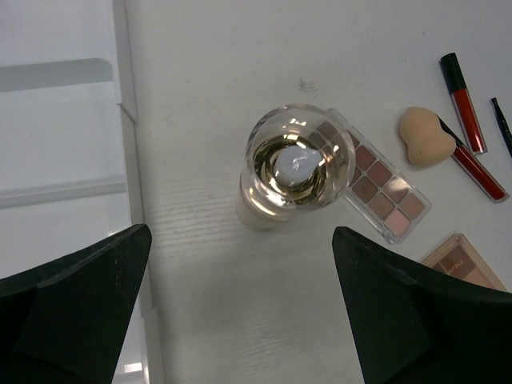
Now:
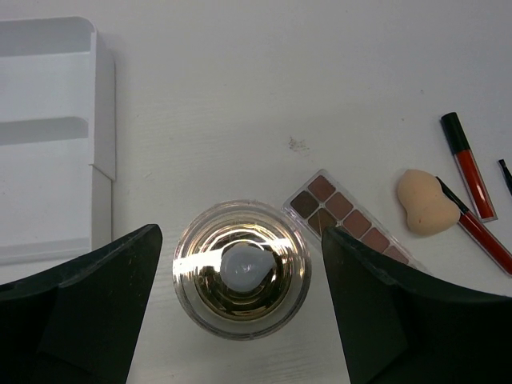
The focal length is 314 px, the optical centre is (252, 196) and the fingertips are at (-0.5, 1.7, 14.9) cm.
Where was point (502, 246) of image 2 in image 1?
[491, 176]
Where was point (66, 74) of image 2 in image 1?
[79, 16]
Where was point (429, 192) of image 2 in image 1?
[429, 127]
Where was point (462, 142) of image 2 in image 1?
[459, 81]
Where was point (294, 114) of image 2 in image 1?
[303, 57]
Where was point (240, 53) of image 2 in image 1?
out of view
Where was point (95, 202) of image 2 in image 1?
[125, 140]
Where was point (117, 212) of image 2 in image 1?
[141, 153]
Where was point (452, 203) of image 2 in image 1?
[449, 137]
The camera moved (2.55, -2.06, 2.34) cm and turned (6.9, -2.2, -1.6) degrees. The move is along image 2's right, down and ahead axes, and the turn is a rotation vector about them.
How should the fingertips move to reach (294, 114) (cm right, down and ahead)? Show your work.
Match in image 1: (303, 57)
Lens distortion: small
Without the rotation = (303, 57) rotated by (-6.9, 2.2, 1.6) degrees = (316, 101)
Disparity in x = 316 − 294 = 22 px
Pixels from centre = 316 − 252 = 64 px
Depth = (focal length × move right − pixels from centre × move ahead) ÷ disparity = (314 × 2.55 − 64 × 2.34) ÷ 22 = (800.7 − 149.76) ÷ 22 = 650.94 ÷ 22 = 29.6 cm
Right of the camera = (x − centre x) × depth ÷ focal length = (294 − 252) × 29.6 ÷ 314 = 4.0 cm
Down from the camera = (y − centre y) × depth ÷ focal length = (114 − 196) × 29.6 ÷ 314 = -7.7 cm
From the fingertips = (right, down, depth) − fingertips = (4.0, -7.7, 29.6) − (-0.5, 1.7, 14.9) = (4.5, -9.4, 14.7) cm
Between the fingers? no
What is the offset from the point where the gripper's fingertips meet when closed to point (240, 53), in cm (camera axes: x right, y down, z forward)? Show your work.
Match in image 1: out of view, so can't triangulate
Depth by eye ≈ 30.4 cm
Right of the camera ≈ -1.2 cm
Down from the camera ≈ -14.0 cm
From the fingertips = (right, down, depth) − fingertips = (-1.2, -14.0, 30.4) − (-0.5, 1.7, 14.9) = (-0.7, -15.7, 15.5) cm
Between the fingers? no
